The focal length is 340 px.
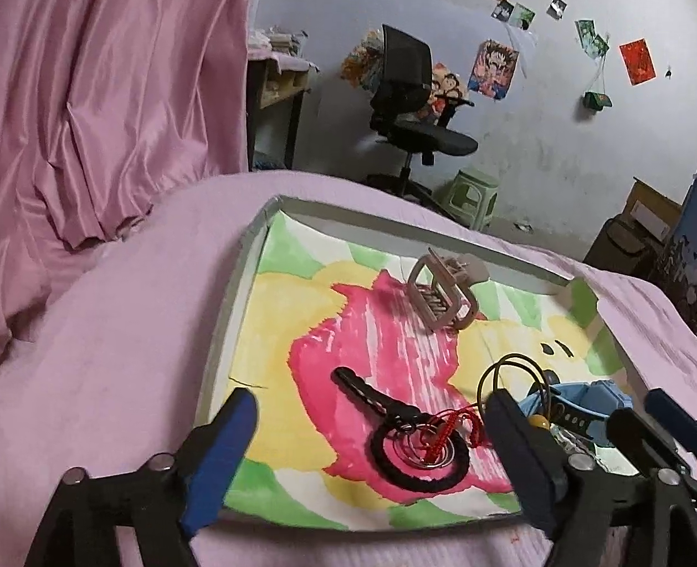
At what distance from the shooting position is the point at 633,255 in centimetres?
106.7

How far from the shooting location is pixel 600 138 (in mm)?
1770

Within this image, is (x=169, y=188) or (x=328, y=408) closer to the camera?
(x=328, y=408)

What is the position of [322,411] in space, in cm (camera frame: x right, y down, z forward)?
(-1.4, 6.7, 17.1)

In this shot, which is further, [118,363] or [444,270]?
[444,270]

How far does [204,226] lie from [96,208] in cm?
34.2

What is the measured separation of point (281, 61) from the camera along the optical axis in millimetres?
691

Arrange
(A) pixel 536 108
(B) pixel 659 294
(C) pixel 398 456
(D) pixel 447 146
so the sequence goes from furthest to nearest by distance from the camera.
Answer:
(A) pixel 536 108 > (D) pixel 447 146 > (B) pixel 659 294 > (C) pixel 398 456

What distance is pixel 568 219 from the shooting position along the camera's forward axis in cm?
214.6

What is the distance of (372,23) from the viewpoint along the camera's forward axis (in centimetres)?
150.3

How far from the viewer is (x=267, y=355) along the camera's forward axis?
190mm

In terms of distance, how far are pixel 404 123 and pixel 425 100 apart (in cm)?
27.5

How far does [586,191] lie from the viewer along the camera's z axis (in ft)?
6.587

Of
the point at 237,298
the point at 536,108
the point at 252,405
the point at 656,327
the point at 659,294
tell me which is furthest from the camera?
the point at 536,108

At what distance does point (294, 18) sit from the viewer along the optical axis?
58.10 inches

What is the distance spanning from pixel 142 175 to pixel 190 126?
26.0 centimetres

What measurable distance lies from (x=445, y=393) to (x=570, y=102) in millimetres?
2383

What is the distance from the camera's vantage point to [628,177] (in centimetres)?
190.1

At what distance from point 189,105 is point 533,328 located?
2.692ft

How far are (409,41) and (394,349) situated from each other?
1.817 m

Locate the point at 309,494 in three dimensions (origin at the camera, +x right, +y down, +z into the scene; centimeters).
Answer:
(-1.7, 8.6, 12.0)

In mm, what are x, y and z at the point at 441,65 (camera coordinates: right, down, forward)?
(512, -1277, 1640)

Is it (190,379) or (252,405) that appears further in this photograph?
(190,379)
